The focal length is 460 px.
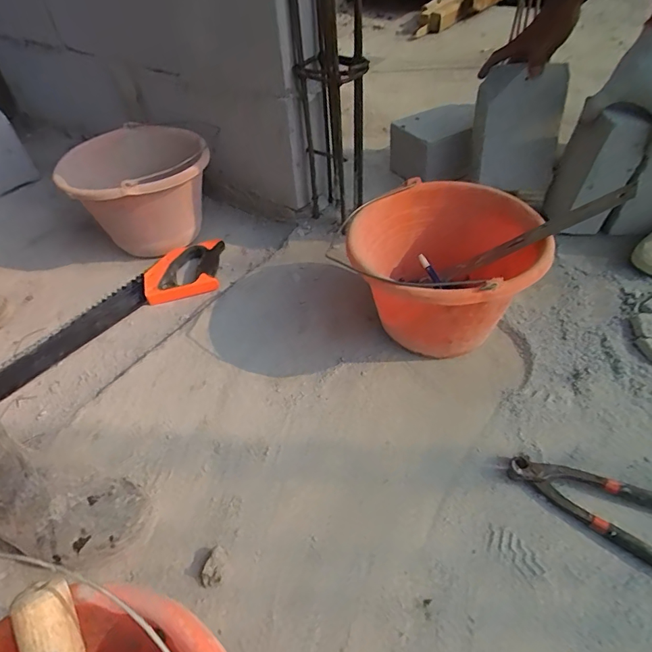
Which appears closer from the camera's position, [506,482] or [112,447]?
[506,482]

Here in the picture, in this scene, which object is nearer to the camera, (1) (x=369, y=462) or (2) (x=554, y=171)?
(1) (x=369, y=462)

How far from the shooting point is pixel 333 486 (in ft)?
1.731

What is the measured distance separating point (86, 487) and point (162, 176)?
481mm

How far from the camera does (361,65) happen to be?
2.380ft

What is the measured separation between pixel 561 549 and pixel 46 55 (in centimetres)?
135.2

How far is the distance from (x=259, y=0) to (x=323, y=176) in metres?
0.317

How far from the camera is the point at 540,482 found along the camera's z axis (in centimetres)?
49.7

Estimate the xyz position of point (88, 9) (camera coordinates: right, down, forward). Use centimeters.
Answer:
(-45.4, -60.4, 88.5)

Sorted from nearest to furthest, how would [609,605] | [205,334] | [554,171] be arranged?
[609,605]
[205,334]
[554,171]

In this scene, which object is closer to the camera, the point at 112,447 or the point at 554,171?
the point at 112,447

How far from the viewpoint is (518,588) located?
17.37 inches

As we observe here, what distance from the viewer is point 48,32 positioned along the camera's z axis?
3.300 feet

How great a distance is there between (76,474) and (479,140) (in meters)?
0.883

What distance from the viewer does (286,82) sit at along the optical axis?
733 mm

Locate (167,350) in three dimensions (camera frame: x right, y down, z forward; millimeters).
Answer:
(-242, 38, 701)

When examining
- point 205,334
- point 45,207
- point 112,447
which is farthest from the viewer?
point 45,207

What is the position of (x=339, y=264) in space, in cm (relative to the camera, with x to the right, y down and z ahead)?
(2.3, -10.4, 78.4)

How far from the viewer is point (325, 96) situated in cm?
80.1

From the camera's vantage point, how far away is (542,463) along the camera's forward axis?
0.516m

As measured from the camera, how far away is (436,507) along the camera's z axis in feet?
1.635

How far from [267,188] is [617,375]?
2.077 feet

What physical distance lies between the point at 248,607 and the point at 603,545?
35.7 cm
